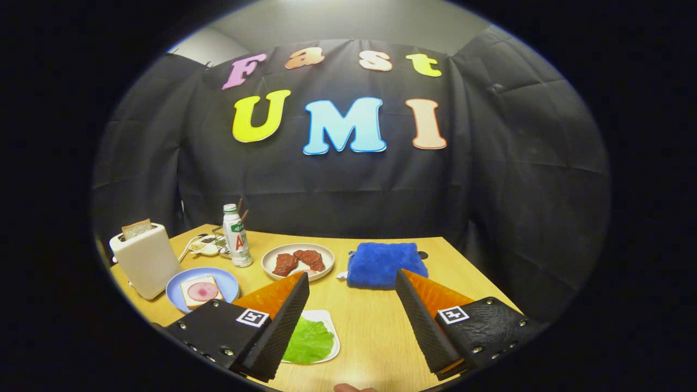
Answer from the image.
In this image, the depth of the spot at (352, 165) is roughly 671 mm.
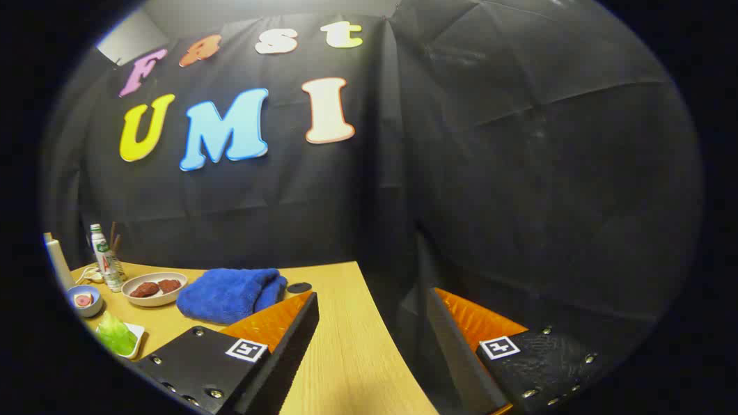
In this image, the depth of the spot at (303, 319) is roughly 103 mm.
